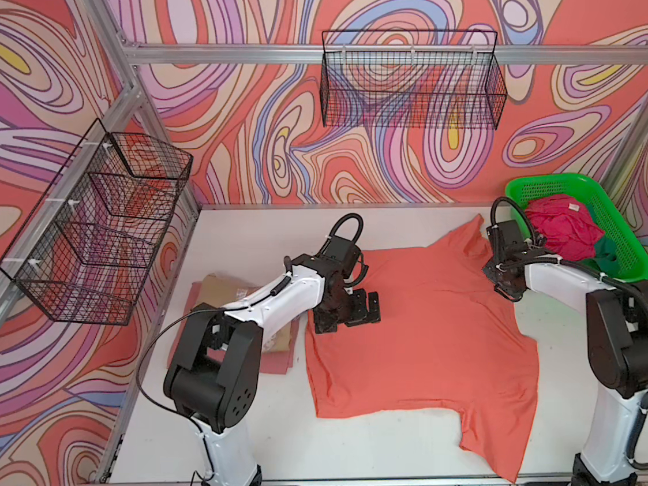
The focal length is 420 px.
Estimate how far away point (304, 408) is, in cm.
86.2
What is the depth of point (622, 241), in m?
1.069
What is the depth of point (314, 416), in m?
0.850
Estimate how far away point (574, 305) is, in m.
0.629
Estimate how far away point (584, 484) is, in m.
0.663
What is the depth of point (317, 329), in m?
0.873
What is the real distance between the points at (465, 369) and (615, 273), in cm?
47.9
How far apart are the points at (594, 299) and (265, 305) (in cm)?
42.8
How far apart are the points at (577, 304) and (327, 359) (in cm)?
52.7
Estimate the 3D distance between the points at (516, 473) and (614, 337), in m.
0.397
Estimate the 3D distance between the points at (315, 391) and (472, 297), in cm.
42.1
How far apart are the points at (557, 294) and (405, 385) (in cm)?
38.2
